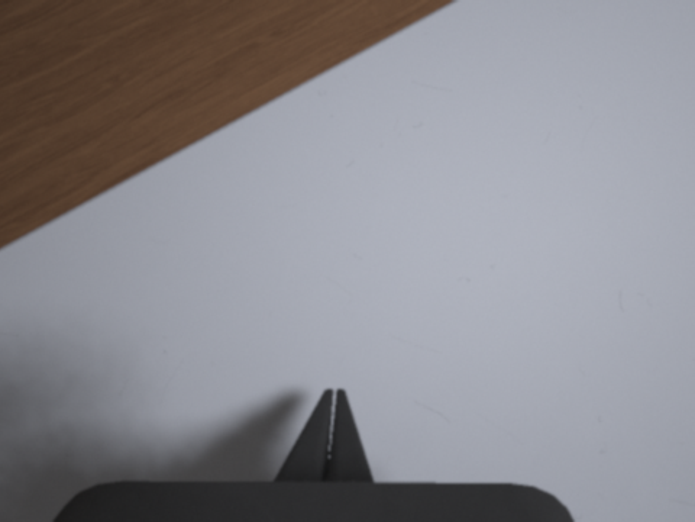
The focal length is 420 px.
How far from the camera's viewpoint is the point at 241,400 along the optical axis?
6.76 inches

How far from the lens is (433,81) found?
18.4 centimetres

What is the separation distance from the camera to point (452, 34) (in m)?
0.186

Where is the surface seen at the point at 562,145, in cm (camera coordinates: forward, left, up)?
(18.2, -9.5, 5.1)

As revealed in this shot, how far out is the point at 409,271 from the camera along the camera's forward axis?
6.96 inches

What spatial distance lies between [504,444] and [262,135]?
6.50 inches

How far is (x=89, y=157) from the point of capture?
2.890 feet

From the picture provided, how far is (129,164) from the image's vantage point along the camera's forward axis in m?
0.880

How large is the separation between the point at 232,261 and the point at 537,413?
0.468ft

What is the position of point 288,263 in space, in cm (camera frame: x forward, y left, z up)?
(17.7, 2.4, -0.1)

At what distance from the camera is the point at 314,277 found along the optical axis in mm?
176

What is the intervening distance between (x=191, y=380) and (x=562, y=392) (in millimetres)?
154

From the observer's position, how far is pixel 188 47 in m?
0.903

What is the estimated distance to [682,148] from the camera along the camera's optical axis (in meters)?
0.183

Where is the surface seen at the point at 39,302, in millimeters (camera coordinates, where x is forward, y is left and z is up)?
(174, 125, -17)
